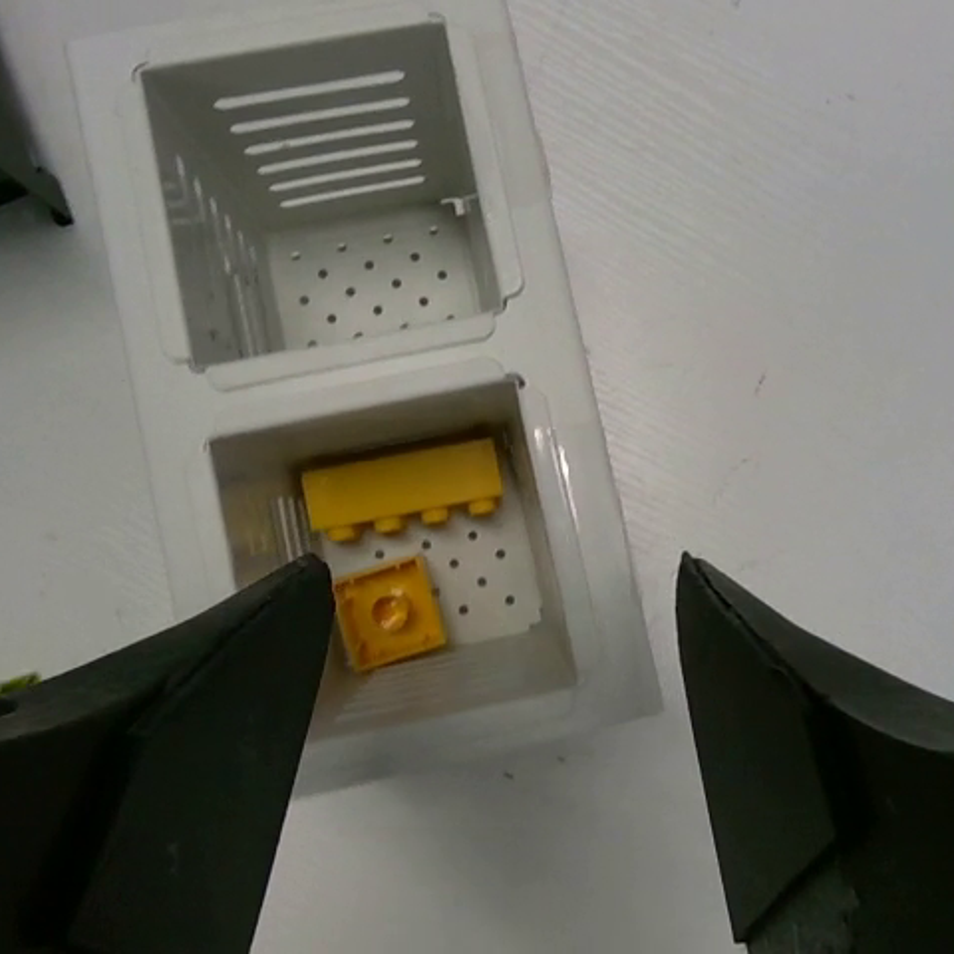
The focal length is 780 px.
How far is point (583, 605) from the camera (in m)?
0.185
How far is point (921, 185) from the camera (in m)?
0.329
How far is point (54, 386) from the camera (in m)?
0.308
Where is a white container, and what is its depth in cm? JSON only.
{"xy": [338, 267], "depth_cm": 29.1}
